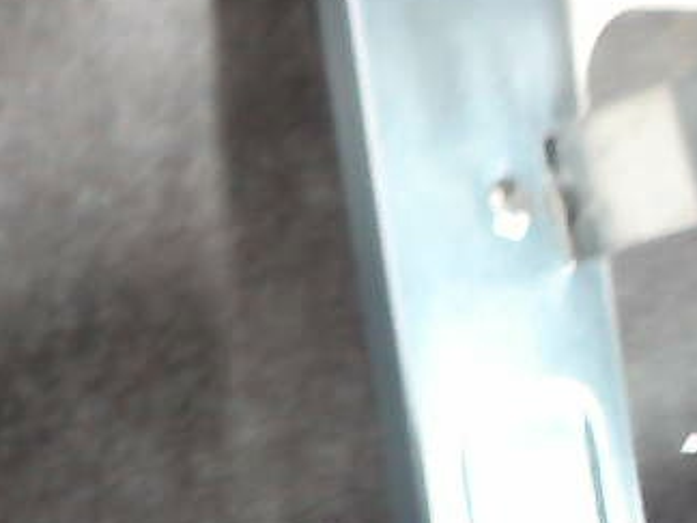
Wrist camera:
What's the as-the-crow-flies distance from the spot at column 510, row 46 to the spot at column 319, row 244 in cm?
Answer: 4.4 cm.
What's the as-the-crow-flies distance from the spot at column 102, row 407 to the spot at column 76, row 517 in cm?
Answer: 1.4 cm.
What's the as-the-crow-flies distance from the spot at column 678, row 168 to the spot at column 196, row 313 in cm?
Answer: 6.4 cm.
Let me know whether the spot at column 76, row 517 is farther from the camera than 21 cm.
Answer: No.
Where along the depth axis is the spot at column 319, row 244, counting from the camera in cm?
Answer: 14.4 cm.
Ranking the spot at column 510, row 46 and the spot at column 196, row 313 by distance from the camera, which comes out farther?
Answer: The spot at column 196, row 313.
Estimate how far from the lens the spot at column 678, row 168 is. In cm, please.
Answer: 10.5 cm.
what is distance of the spot at column 102, row 407 to the camera
In cm, please.
Answer: 12.5 cm.
